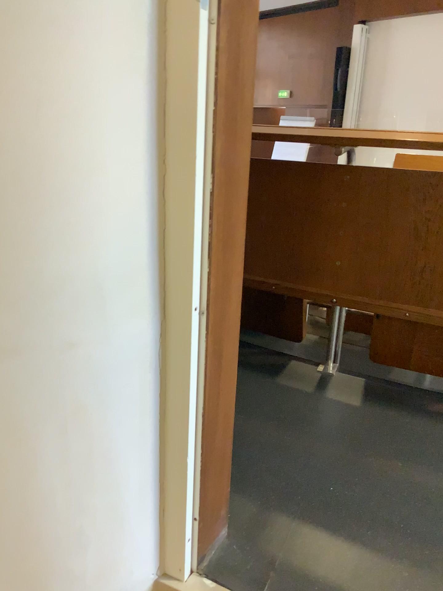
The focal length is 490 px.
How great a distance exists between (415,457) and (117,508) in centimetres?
80

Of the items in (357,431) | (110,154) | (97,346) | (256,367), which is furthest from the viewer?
(256,367)

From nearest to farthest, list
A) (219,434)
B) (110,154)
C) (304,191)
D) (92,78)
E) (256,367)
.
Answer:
(92,78) → (110,154) → (219,434) → (304,191) → (256,367)

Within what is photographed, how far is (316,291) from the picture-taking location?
1.63 metres

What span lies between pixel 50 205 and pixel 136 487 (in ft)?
1.57

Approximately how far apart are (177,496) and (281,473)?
0.41 meters

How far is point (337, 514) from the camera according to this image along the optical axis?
3.43 feet

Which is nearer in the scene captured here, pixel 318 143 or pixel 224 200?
pixel 224 200

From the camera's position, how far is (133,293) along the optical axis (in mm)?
692

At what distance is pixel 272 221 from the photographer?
1.64 m

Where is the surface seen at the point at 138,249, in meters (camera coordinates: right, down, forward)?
(-0.11, -0.05, 0.68)

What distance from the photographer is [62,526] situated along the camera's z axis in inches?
28.9

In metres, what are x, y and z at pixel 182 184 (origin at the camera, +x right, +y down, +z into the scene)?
(-0.05, -0.14, 0.66)

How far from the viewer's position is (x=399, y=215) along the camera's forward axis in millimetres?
1425

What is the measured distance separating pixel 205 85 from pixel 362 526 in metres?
0.90

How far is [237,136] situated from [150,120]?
0.42 ft

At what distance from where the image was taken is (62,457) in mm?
701

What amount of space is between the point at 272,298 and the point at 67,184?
1357 millimetres

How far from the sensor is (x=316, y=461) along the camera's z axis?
1.21m

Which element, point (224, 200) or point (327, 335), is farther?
point (327, 335)

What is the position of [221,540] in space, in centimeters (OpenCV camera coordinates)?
(0, 49, 96)

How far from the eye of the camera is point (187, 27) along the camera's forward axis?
604 millimetres

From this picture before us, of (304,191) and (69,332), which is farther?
(304,191)
